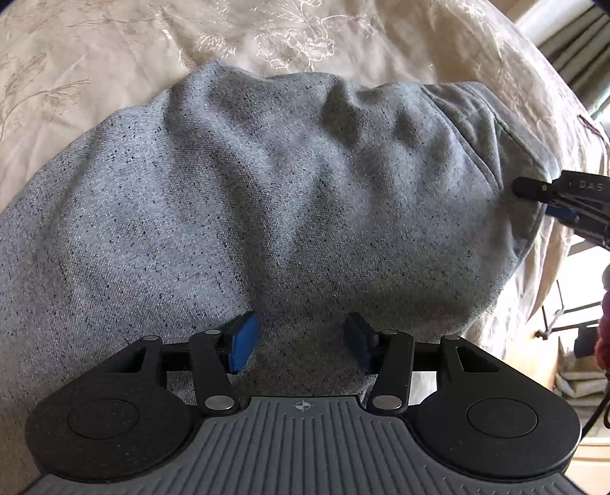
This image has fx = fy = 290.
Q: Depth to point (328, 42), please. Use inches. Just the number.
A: 8.8
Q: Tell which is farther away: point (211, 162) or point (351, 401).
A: point (211, 162)
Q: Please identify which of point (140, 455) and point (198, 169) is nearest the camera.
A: point (140, 455)
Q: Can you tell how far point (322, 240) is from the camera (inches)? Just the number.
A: 5.8
